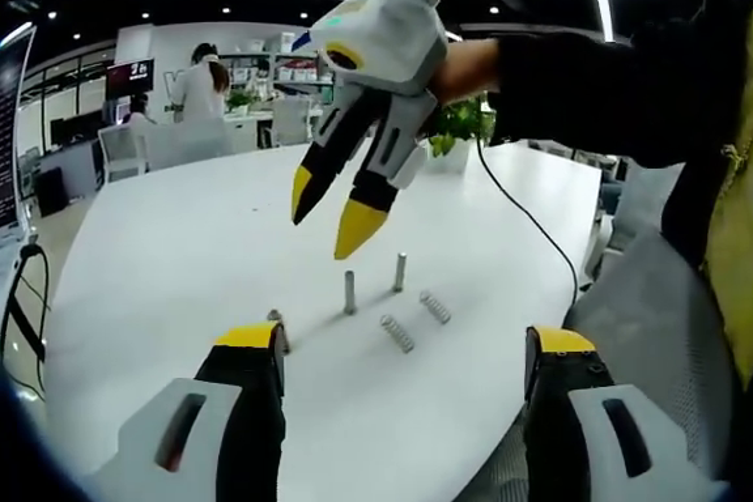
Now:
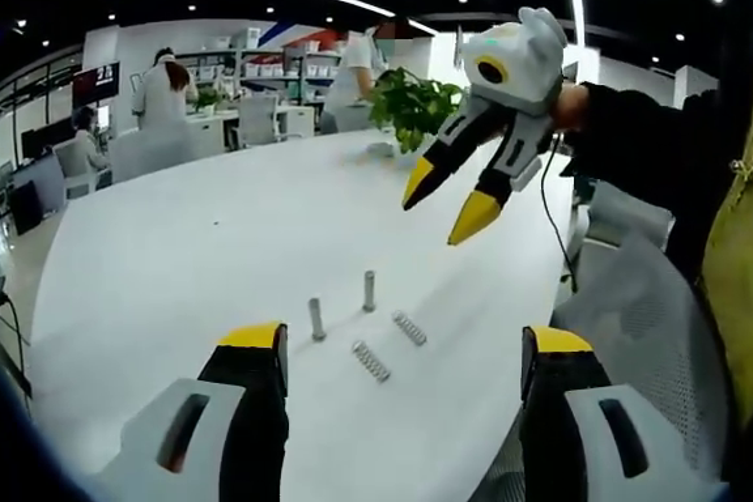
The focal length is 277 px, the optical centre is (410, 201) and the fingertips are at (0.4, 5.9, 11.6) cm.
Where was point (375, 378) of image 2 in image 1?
[402, 351]
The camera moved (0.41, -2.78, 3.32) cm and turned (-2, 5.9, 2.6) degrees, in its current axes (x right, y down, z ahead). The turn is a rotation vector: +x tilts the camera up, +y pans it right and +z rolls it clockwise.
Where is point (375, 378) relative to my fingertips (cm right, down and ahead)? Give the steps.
Match in image 1: (402, 351)
Lens distortion: too large to triangulate
Depth ~ 23.3 cm
Right of the camera ~ -3.5 cm
Down from the camera ~ 17.7 cm
From the fingertips = (right, down, depth) - fingertips = (-3.5, 17.7, 23.3) - (0.4, 5.9, 11.6) = (-3.9, 11.8, 11.7) cm
Between the fingers? no
